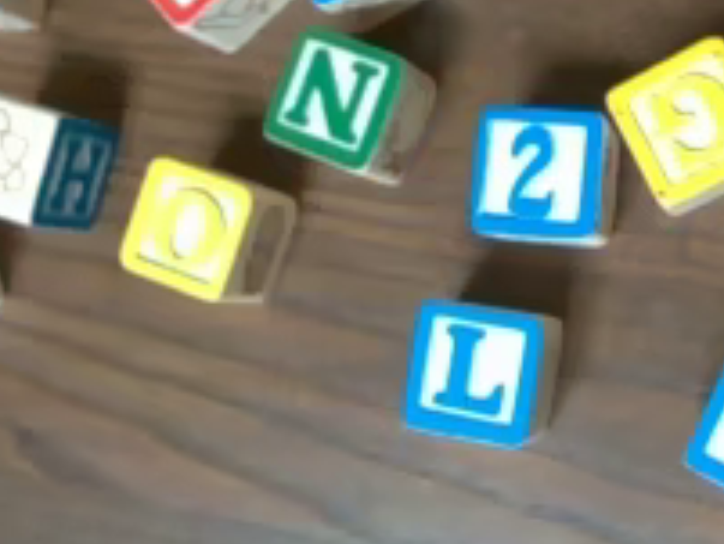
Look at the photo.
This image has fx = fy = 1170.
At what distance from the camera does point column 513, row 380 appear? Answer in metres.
0.27 metres from the camera.
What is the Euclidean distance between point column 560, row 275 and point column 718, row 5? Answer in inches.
Just about 3 inches.
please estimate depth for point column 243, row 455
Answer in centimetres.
It's 32 centimetres away.
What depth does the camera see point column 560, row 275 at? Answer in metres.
The camera is 0.30 metres from point column 560, row 275.
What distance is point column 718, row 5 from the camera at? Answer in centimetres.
Point column 718, row 5 sits about 29 centimetres away.
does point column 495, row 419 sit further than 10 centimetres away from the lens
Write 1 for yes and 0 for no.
1
